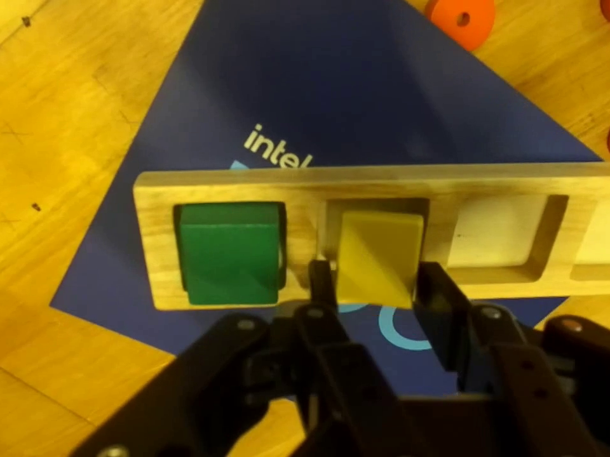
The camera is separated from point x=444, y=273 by 15.8 cm.
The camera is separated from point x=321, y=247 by 17.0 cm.
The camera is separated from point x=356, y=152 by 16.8 cm.
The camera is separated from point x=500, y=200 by 17.2 cm.
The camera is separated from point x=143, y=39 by 25.4 cm.
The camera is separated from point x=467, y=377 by 13.1 cm.
